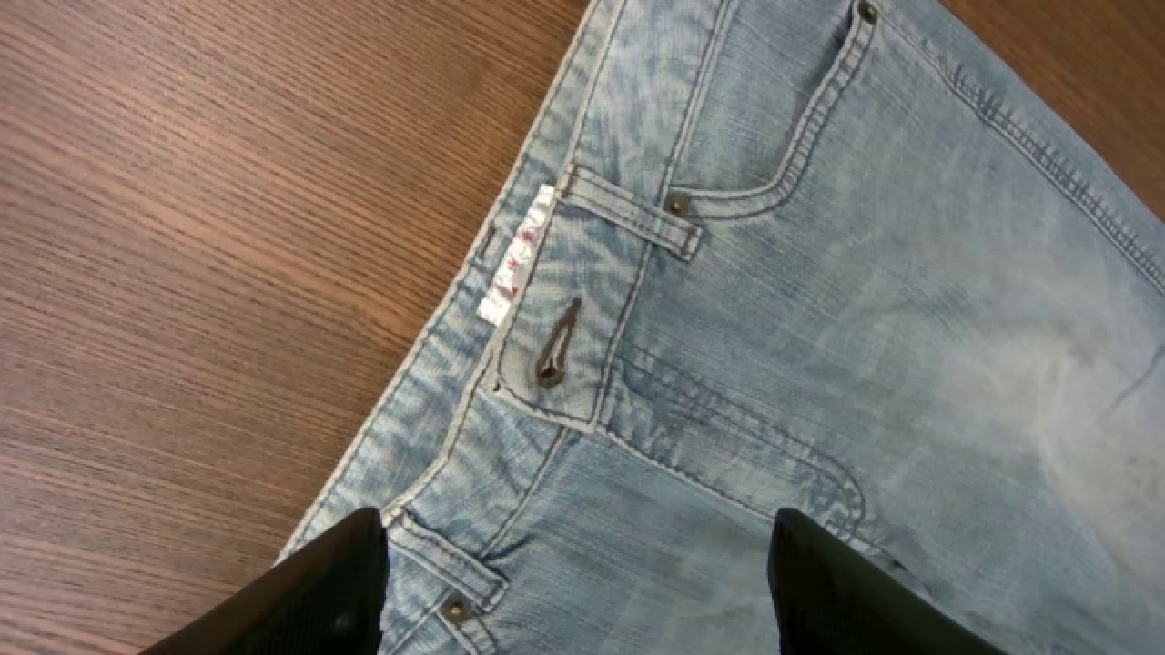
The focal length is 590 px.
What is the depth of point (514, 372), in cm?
20.6
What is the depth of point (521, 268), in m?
0.204
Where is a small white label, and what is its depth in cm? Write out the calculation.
Position in the image: (512, 273)
Edges: (488, 321), (553, 187)
Size in pixels = sqrt((553 - 488)^2 + (321 - 187)^2) = 149 px
Actual size: about 5.1 cm
Distance from the camera = focal length * actual size / size in pixels = 590 * 5.1 / 149 = 20.2 cm
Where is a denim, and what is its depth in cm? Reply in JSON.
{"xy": [850, 251], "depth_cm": 23.8}
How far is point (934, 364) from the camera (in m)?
0.263
